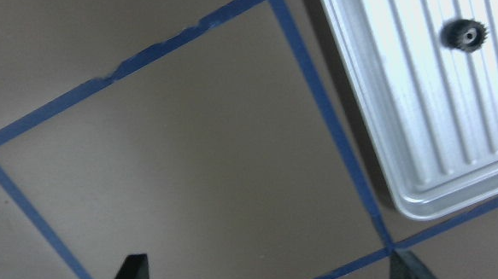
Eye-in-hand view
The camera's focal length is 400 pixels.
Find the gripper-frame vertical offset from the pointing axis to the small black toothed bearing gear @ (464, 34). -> Up 101 millimetres.
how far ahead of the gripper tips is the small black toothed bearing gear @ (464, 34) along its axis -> 116 millimetres.
